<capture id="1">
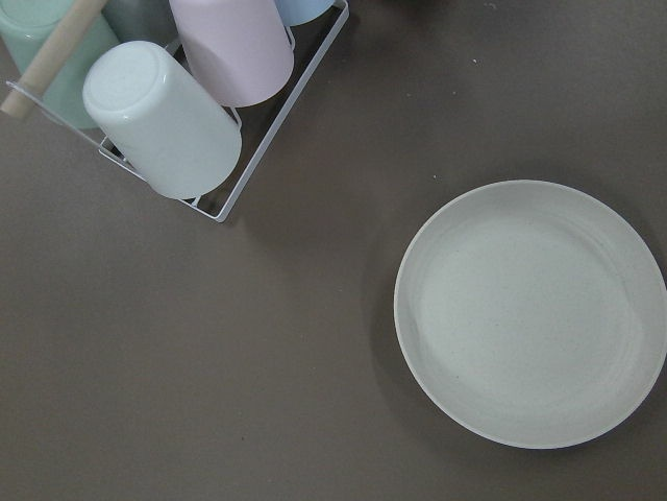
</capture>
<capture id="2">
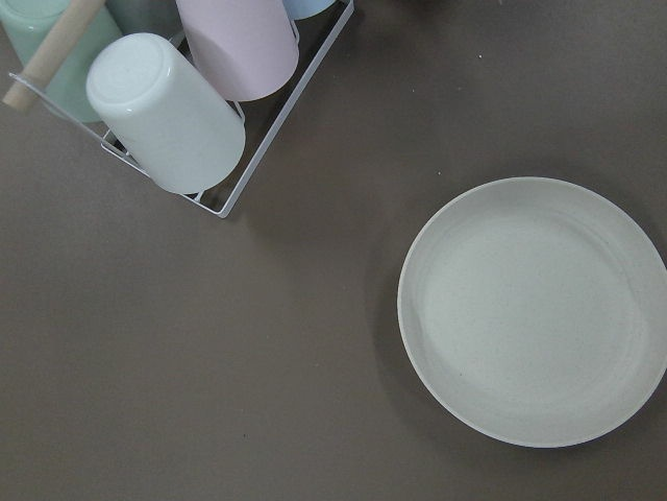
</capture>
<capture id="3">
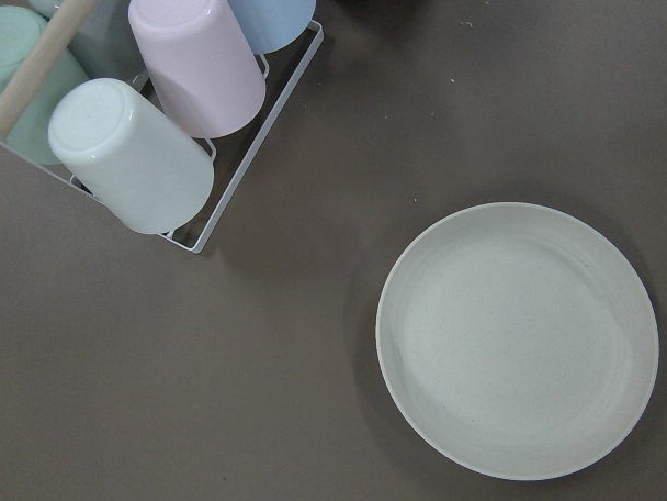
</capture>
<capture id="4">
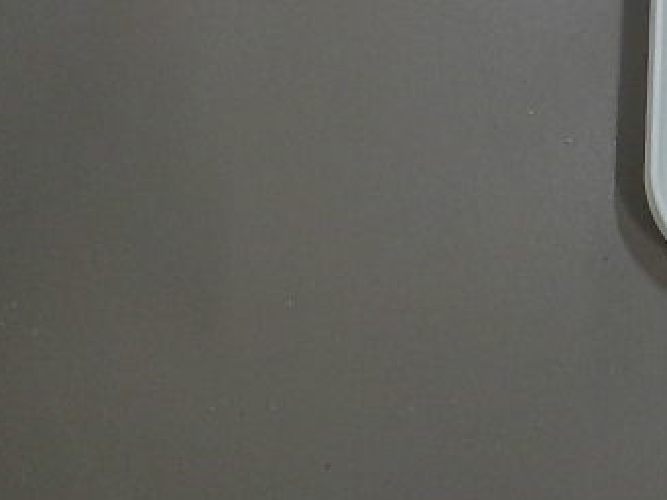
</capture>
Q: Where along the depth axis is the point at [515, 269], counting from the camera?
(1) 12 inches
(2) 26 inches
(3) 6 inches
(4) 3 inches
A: (1)
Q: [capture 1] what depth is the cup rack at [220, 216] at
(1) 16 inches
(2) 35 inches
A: (1)
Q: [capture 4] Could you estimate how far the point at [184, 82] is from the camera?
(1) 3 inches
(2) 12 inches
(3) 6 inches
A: (2)
